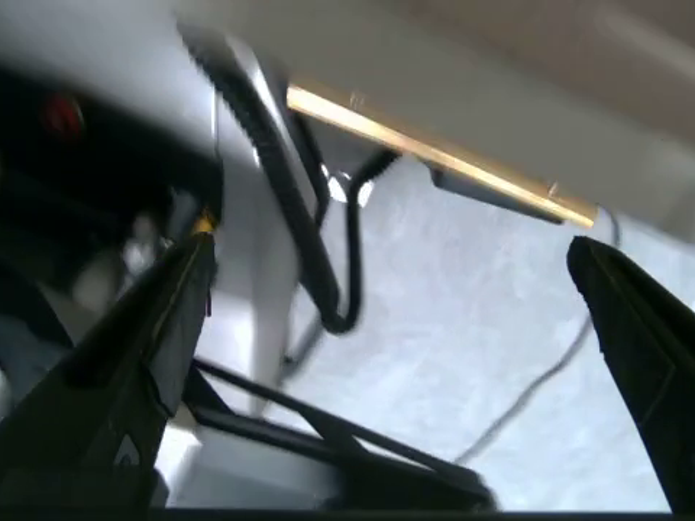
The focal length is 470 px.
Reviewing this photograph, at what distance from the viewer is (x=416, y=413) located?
1090 millimetres

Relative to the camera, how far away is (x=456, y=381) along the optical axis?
101.6 centimetres

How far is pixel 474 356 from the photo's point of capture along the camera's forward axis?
3.171 ft

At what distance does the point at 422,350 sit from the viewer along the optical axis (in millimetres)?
957

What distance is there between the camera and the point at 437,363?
3.218 feet

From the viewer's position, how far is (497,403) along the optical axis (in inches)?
41.71
